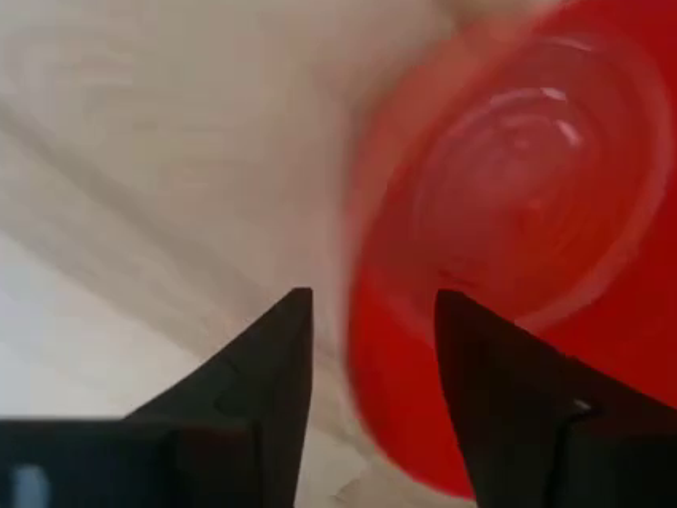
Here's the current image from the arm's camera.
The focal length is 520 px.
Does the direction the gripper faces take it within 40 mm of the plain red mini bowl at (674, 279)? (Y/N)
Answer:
N.
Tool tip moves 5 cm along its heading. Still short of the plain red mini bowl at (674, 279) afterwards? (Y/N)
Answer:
N.
